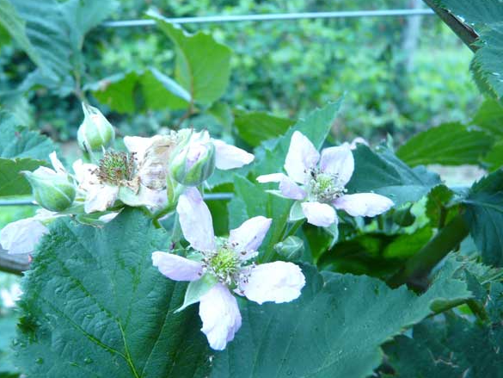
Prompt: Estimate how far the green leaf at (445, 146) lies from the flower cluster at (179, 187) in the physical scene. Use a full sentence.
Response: Measured in 3D, the distance from the flower cluster at (179, 187) to the green leaf at (445, 146) is 15.5 cm.

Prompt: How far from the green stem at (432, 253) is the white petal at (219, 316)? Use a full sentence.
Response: The Euclidean distance from the white petal at (219, 316) to the green stem at (432, 253) measures 9.9 cm.

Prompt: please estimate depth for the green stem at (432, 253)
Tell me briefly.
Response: The green stem at (432, 253) sits 31.0 cm from the camera.

